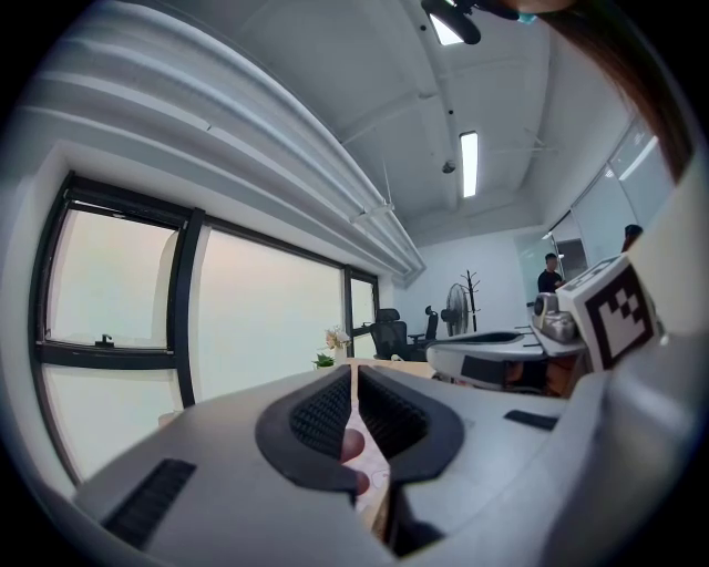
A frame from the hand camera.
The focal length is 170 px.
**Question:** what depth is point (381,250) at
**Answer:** 96.0in

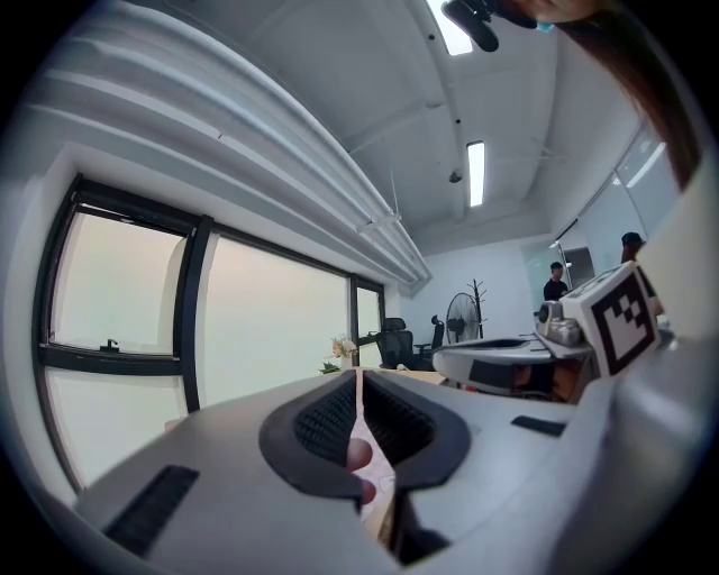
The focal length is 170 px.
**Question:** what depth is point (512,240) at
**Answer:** 111.0in

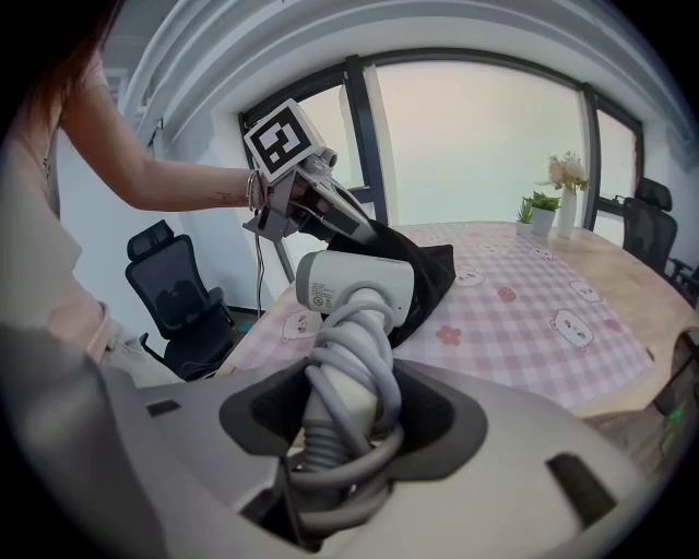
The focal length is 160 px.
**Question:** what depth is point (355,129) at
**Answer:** 30.9in

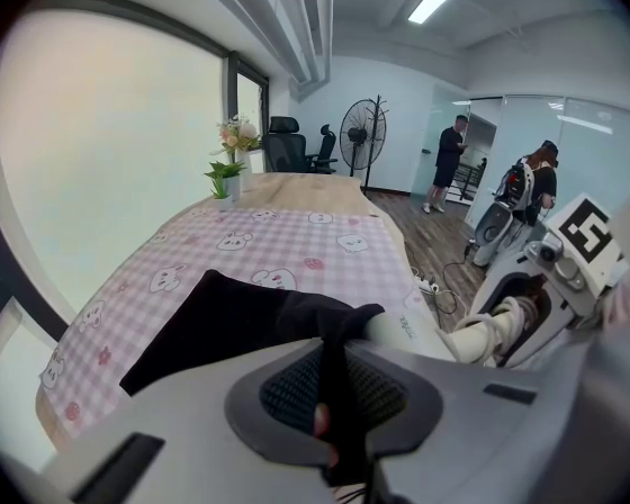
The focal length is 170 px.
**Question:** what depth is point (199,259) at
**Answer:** 14.0in

